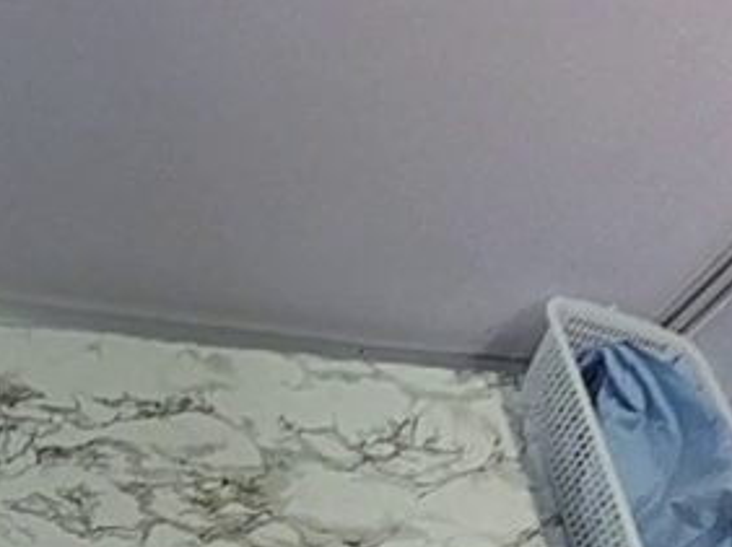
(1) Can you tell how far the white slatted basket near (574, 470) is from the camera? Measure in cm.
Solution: 80.7 cm.
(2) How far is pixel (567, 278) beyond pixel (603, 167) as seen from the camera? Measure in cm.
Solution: 12.0 cm.
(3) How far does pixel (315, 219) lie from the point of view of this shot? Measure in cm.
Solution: 70.9 cm.
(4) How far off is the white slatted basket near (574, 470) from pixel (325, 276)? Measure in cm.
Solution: 30.1 cm.
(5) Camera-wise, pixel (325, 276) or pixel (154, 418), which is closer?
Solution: Pixel (154, 418).
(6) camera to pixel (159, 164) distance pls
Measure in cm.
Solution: 61.4 cm.
